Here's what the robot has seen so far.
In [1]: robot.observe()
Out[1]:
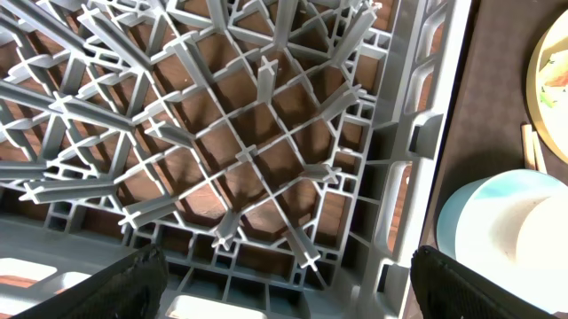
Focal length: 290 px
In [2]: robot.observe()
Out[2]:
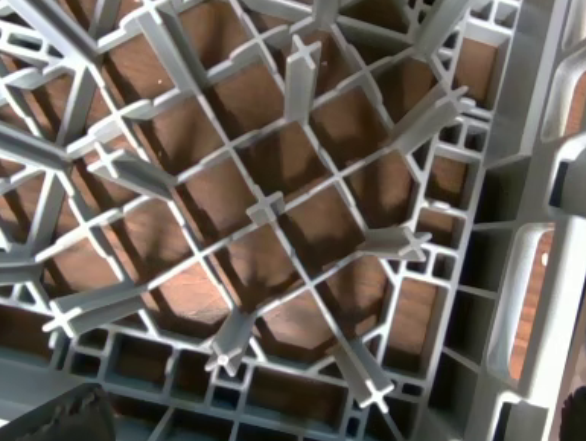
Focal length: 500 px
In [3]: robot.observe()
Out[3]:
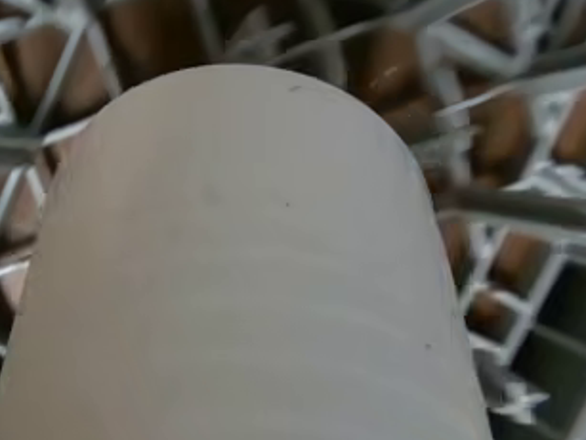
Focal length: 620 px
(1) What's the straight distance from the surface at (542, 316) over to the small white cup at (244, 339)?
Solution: About 225 millimeters
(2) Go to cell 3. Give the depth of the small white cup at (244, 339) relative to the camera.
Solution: About 68 millimeters
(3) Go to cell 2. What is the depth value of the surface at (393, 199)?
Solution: About 258 millimeters
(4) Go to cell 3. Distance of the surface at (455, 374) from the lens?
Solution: About 82 millimeters
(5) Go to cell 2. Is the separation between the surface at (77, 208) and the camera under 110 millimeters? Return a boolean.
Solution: False
